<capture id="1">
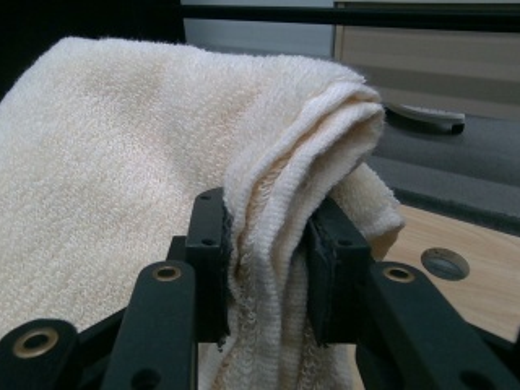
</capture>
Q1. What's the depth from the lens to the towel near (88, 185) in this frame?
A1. 98 mm

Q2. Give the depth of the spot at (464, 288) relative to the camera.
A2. 393 mm

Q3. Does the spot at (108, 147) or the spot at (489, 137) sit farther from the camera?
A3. The spot at (489, 137)

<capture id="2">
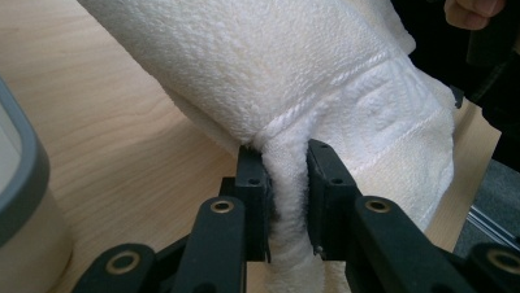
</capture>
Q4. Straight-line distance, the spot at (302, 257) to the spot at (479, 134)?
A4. 346 mm

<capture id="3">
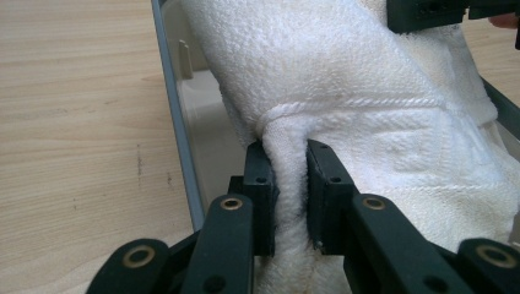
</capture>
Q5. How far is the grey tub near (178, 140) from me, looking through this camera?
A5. 118 mm

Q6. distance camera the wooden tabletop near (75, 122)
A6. 222 mm

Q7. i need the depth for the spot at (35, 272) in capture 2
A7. 125 mm

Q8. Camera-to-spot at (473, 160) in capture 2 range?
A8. 302 mm

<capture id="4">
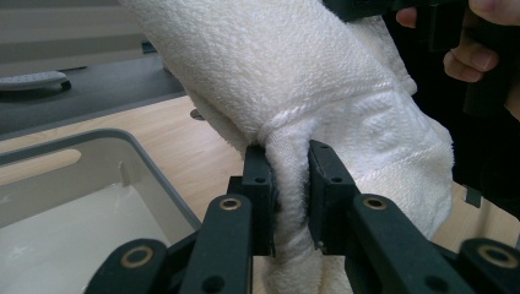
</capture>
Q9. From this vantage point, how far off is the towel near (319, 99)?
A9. 102 mm

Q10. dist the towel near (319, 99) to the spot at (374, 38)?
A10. 109 mm

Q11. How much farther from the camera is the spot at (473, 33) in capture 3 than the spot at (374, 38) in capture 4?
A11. 226 mm

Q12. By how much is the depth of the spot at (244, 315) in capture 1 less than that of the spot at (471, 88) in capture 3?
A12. 78 mm

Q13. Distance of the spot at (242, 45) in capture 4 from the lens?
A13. 92 mm

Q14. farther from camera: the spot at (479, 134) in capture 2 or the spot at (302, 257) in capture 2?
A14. The spot at (479, 134) in capture 2

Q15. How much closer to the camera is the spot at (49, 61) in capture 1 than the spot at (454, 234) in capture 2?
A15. 114 mm

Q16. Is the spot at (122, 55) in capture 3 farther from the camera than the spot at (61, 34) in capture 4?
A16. No

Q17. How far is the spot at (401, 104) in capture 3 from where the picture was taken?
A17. 117 mm

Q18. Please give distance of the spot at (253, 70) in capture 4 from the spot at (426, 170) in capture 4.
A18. 106 mm

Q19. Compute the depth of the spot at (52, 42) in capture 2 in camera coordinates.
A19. 266 mm

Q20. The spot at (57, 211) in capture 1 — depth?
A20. 94 mm

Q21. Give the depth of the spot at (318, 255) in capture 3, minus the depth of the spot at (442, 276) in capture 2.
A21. 41 mm

